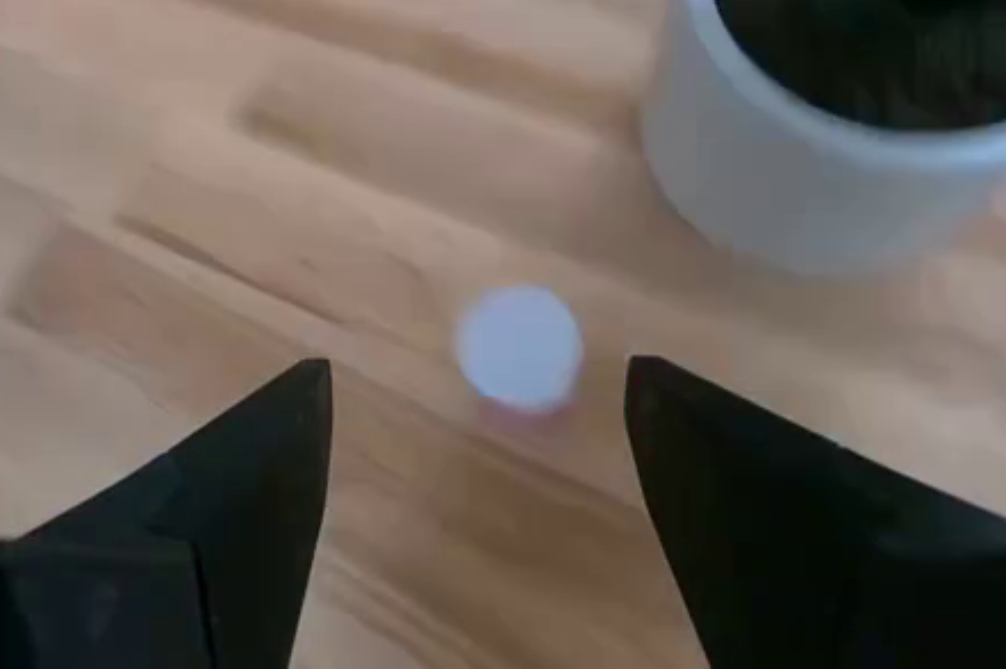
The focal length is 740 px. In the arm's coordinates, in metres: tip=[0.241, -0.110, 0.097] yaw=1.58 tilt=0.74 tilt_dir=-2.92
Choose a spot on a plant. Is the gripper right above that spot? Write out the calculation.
Plant: at (884, 124)
Spot straight below the gripper: (530, 458)
Offset right in the picture ≈ 0.081 m
Offset up in the picture ≈ 0.060 m
Picture right, in the arm's axes = (cos(yaw), sin(yaw)) = (cos(1.58), sin(1.58)) = (-0.009, 1.000)
Picture up, in the arm's axes = (-sin(yaw), cos(yaw)) = (-1.000, -0.009)
Move = offset right × picture right + offset up × picture up = 0.081 × (-0.009, 1.000) + 0.060 × (-1.000, -0.009) = (-0.061, 0.080) m
Goal = tip + move = (0.241, -0.110) + (-0.061, 0.080) = (0.180, -0.030) m
Length of the move = √((-0.061)² + 0.080²) = 0.101 m
Lined up (within 0.02 m)? 0.101 ≥ 0.02, so no
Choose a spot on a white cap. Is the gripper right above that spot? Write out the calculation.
White cap: at (517, 349)
Spot straight below the gripper: (530, 458)
Offset right in the picture ≈ -0.003 m
Offset up in the picture ≈ 0.031 m
Picture right, in the arm's axes = (cos(yaw), sin(yaw)) = (cos(1.58), sin(1.58)) = (-0.009, 1.000)
Picture up, in the arm's axes = (-sin(yaw), cos(yaw)) = (-1.000, -0.009)
Move = offset right × picture right + offset up × picture up = -0.003 × (-0.009, 1.000) + 0.031 × (-1.000, -0.009) = (-0.031, -0.003) m
Goal = tip + move = (0.241, -0.110) + (-0.031, -0.003) = (0.210, -0.113) m
Length of the move = √((-0.031)² + (-0.003)²) = 0.031 m
Lined up (within 0.02 m)? 0.031 ≥ 0.02, so no
